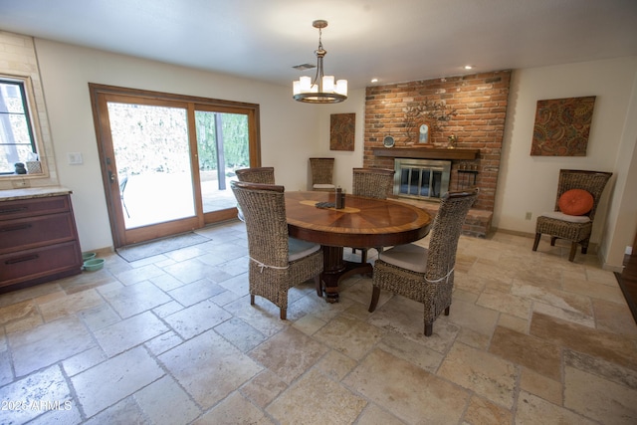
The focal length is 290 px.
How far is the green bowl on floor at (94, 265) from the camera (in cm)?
304.7
